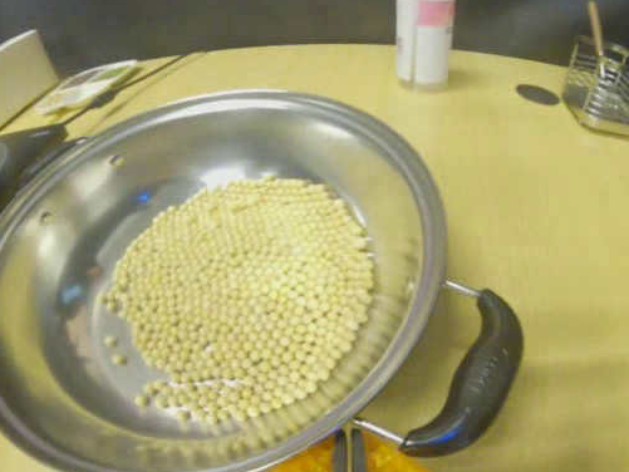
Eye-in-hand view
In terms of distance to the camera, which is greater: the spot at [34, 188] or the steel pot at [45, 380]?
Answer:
the spot at [34, 188]
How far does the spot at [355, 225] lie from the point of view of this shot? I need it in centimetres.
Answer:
24 centimetres
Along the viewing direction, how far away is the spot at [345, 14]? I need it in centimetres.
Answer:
53 centimetres
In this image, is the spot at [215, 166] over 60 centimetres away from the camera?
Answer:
no
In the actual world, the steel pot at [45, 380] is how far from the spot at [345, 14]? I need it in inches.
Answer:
24 inches
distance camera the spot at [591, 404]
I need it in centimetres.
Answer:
16 centimetres
